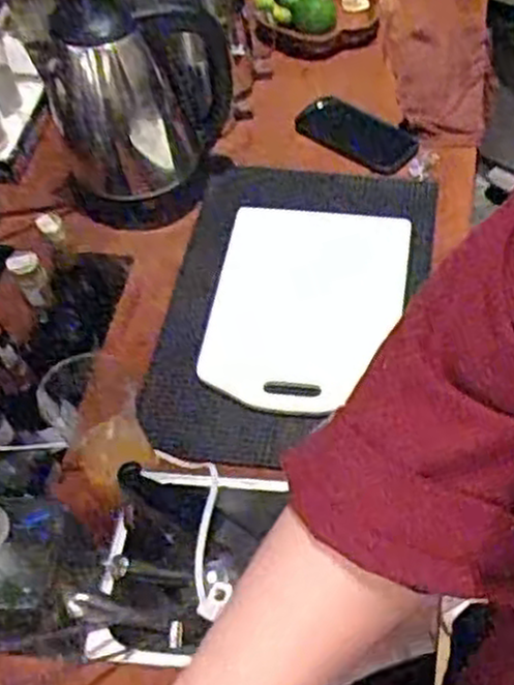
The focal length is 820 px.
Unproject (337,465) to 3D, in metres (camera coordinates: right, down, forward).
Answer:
(0.037, 0.057, 0.370)

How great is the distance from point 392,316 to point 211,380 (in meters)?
0.24

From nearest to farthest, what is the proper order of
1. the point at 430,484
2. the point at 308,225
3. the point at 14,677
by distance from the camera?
the point at 430,484, the point at 14,677, the point at 308,225

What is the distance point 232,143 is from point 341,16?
1.022ft

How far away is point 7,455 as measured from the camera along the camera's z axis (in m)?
0.86

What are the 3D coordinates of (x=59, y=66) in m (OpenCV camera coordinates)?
(-0.208, -0.294, 0.981)

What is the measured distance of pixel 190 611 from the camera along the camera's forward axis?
2.143ft

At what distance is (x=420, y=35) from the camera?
135.2cm

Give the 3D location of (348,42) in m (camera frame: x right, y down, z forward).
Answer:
(0.145, -0.448, 1.301)

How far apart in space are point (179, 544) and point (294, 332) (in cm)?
41.8

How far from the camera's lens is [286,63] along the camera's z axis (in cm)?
127.2

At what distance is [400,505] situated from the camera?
35.5 centimetres

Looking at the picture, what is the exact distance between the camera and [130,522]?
26.12 inches

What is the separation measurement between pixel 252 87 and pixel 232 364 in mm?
435

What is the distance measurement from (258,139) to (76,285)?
1.109 ft

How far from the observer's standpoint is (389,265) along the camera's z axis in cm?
103.8

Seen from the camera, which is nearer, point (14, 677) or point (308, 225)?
point (14, 677)

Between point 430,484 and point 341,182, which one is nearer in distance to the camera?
point 430,484

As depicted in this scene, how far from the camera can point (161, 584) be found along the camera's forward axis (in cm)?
66.0

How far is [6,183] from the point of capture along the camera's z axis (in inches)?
44.80

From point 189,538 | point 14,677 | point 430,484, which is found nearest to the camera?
point 430,484

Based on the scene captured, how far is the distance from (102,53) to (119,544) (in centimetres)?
55.3
